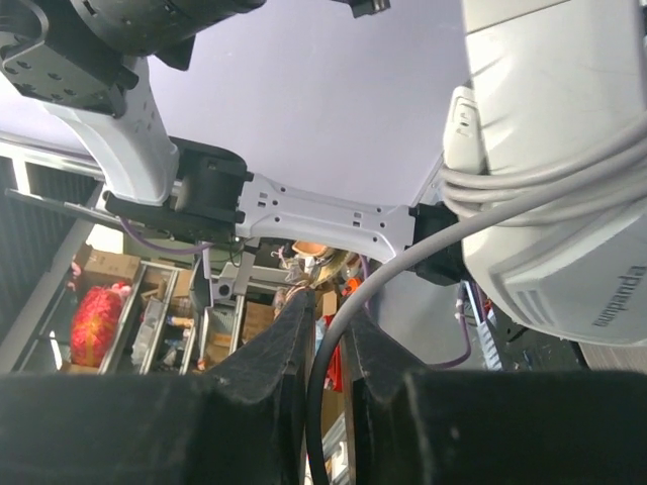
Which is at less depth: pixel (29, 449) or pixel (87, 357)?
pixel (29, 449)

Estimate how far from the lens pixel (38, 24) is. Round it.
22 centimetres

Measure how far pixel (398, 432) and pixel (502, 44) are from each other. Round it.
10 centimetres

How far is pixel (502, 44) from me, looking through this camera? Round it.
11 centimetres

